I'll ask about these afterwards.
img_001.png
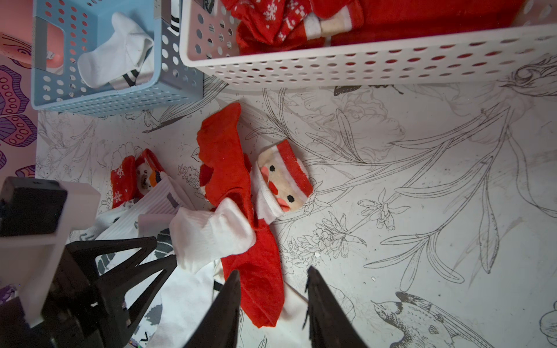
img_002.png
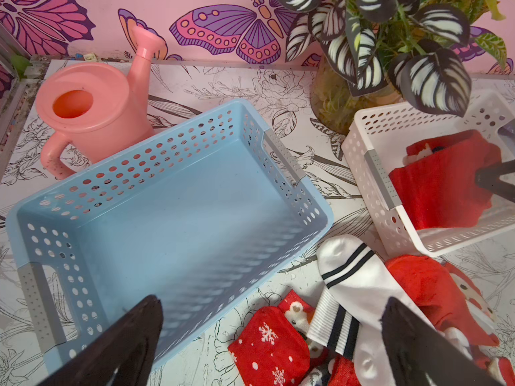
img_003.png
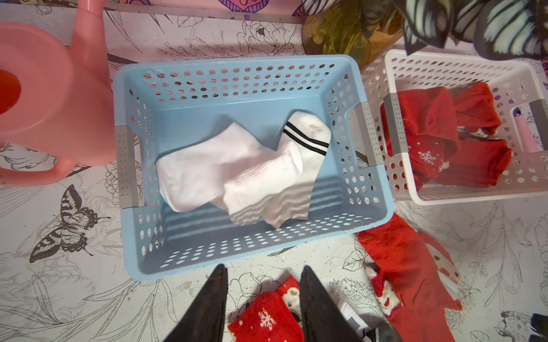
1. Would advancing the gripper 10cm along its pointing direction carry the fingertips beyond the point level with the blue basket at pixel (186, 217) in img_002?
No.
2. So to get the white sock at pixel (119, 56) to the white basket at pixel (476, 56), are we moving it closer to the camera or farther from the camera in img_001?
closer
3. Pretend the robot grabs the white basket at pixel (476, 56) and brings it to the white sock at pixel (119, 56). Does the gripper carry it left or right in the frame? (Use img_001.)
left
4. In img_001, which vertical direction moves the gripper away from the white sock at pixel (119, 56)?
down
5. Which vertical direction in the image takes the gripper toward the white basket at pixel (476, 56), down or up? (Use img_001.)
up
